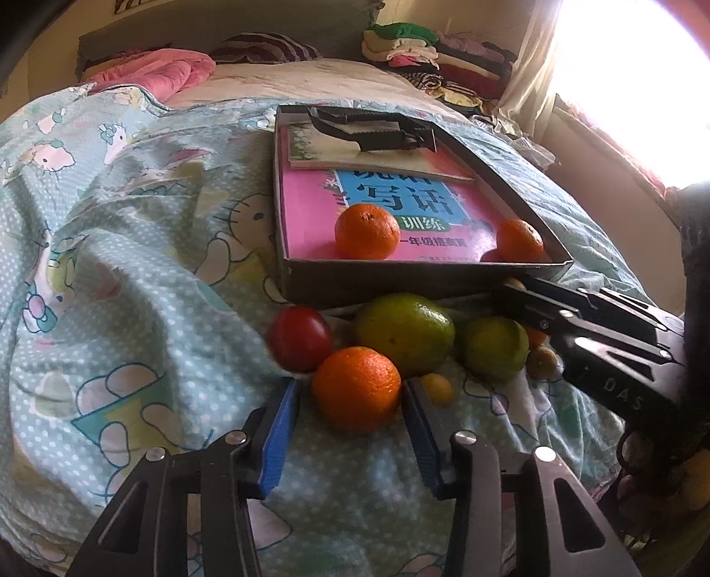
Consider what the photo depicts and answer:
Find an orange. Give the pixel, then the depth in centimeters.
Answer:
[355, 388], 10.4 centimeters

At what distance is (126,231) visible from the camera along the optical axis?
155mm

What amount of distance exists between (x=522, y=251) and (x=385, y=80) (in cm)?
101.1

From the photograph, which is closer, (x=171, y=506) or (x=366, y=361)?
(x=171, y=506)

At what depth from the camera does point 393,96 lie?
24.34 inches

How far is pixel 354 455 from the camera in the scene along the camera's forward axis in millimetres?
107

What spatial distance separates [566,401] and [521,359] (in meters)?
0.061

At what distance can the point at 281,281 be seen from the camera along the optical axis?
0.442 feet

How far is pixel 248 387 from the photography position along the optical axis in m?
0.112

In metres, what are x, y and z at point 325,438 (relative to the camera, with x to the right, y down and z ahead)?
(-0.013, 0.066, 0.110)

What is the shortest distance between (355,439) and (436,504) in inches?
2.10

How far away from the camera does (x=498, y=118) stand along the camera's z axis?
4.526 ft

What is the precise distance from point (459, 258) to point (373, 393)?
13.1cm

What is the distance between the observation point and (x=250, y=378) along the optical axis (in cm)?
11.3

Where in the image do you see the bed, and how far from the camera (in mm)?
[127,312], 116 mm

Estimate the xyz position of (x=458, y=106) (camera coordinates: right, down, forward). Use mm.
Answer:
(627, -1127, 1365)

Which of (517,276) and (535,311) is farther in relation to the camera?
(517,276)

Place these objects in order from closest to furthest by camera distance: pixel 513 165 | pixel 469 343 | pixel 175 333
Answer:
1. pixel 175 333
2. pixel 469 343
3. pixel 513 165

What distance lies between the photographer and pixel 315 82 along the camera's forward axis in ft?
2.036
